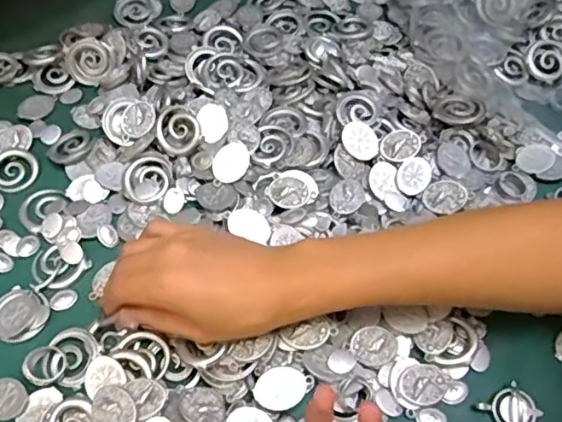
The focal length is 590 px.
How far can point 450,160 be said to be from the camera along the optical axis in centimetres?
46.6

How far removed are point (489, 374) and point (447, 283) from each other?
89 millimetres

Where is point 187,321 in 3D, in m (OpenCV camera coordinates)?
(-0.055, 0.065, 0.344)

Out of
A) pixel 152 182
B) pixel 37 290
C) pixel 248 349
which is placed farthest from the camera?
pixel 152 182

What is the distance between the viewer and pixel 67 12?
598 millimetres

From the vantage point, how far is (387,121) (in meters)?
0.483

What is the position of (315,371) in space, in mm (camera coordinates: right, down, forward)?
(22, 101, 371)

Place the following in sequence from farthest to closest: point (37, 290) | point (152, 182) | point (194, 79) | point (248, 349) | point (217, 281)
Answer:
point (194, 79) > point (152, 182) > point (37, 290) > point (248, 349) > point (217, 281)

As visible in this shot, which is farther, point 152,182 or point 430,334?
point 152,182

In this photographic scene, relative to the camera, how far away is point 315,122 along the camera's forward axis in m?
0.487

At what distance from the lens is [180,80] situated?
20.27 inches

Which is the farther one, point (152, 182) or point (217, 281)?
point (152, 182)

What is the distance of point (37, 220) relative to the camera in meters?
0.442

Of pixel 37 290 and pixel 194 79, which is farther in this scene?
pixel 194 79

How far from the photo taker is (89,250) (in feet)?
1.403

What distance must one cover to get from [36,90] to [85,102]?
0.049 metres

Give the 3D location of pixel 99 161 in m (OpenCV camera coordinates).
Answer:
(-0.148, -0.041, 0.473)

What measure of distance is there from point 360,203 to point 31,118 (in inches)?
11.43

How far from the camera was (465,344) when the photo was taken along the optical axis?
0.400 metres

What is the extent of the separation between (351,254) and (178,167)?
0.568 feet

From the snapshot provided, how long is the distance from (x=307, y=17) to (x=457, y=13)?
0.141m

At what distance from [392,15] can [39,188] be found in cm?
36.9

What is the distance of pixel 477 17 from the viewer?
55.4cm
